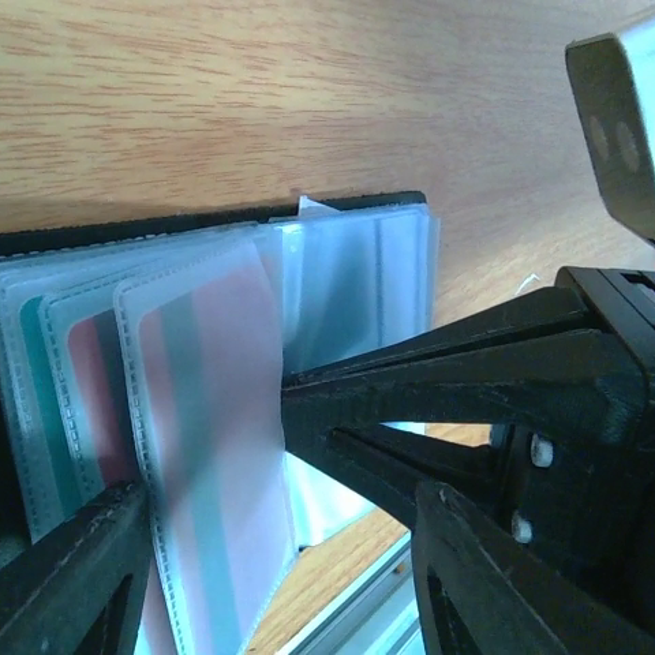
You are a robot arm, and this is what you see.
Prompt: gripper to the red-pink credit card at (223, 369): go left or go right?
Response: left

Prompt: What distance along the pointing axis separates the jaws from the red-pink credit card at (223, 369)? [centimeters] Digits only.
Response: 2.8

